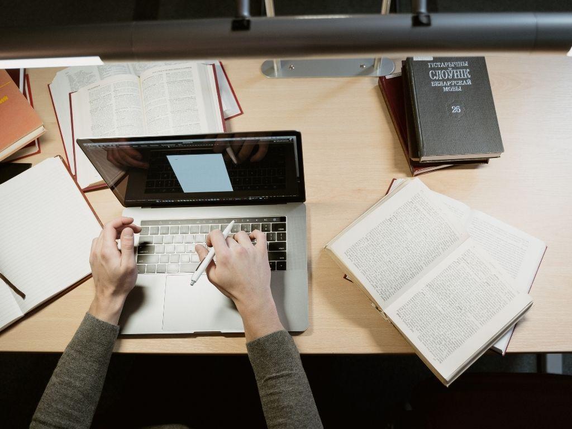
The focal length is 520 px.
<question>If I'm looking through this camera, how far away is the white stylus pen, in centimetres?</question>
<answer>85.8 centimetres</answer>
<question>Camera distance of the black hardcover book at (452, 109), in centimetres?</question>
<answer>96.9 centimetres</answer>
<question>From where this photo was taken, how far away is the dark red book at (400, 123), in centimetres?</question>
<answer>100.2 centimetres</answer>
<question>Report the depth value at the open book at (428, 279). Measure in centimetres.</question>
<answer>86.0 centimetres</answer>
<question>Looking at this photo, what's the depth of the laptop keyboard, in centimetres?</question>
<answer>94.1 centimetres</answer>
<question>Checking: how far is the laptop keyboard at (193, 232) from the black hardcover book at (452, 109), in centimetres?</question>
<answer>53.1 centimetres</answer>
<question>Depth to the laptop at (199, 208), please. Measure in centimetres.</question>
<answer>96.4 centimetres</answer>
